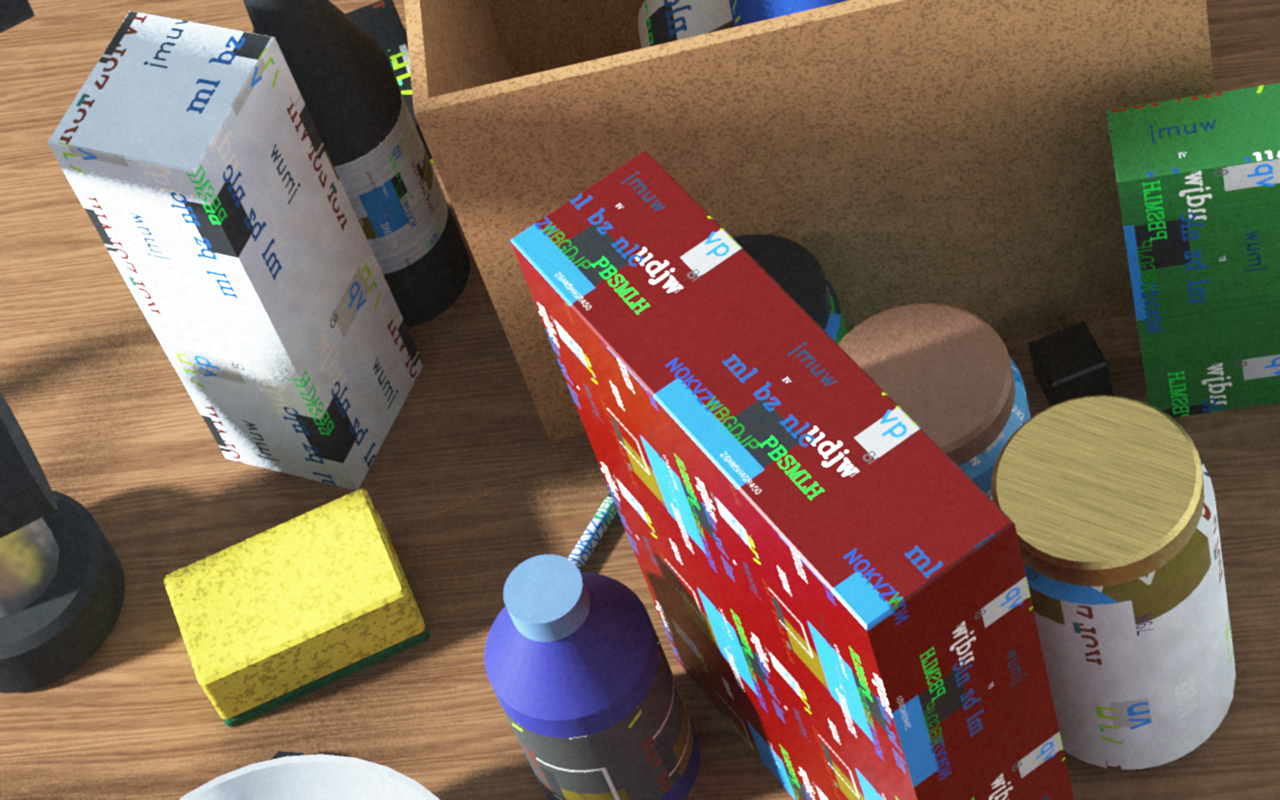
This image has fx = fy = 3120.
**Question:** Determine the distance from the sponge near (295,608) to point (898,360). In meters, please. Leave out the unit.
**Answer:** 0.28

**Question:** How far is the bottle near (589,687) to the box near (792,514) in meters? Leave out the unit.
**Answer:** 0.22

**Question:** What is the Euclidean distance between point (1130,643) and the jar near (1121,577) in meters? Leave out the unit.
**Answer:** 0.04

**Question:** Which is the more distant of the box near (792,514) and the sponge near (295,608)?
**Answer:** sponge

**Question:** distance from camera to the bottle near (589,687) in meters? Leave out the unit.
**Answer:** 1.16

